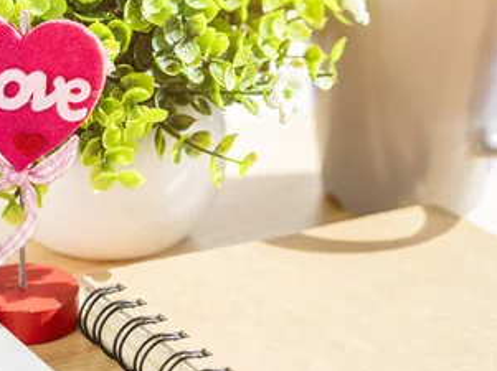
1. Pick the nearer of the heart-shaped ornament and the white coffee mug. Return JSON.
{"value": "heart-shaped ornament"}
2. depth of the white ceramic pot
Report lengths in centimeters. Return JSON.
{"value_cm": 58.0}
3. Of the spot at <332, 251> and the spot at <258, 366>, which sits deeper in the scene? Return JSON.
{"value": "spot at <332, 251>"}
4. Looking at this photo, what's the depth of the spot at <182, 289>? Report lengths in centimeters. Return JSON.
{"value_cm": 54.3}
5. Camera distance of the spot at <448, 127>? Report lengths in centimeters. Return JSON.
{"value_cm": 61.0}
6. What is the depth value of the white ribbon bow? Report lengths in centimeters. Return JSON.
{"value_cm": 53.4}
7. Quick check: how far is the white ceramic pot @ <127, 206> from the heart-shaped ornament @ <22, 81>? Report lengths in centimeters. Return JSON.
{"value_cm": 8.7}
